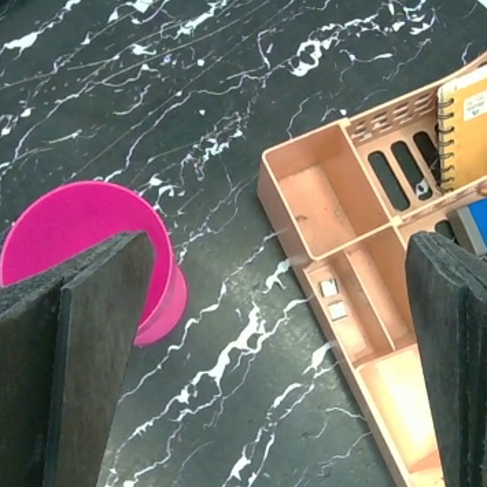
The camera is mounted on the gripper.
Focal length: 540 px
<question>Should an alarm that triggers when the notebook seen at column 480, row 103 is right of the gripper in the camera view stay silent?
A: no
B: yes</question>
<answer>A</answer>
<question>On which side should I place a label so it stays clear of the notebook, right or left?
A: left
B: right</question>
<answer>A</answer>
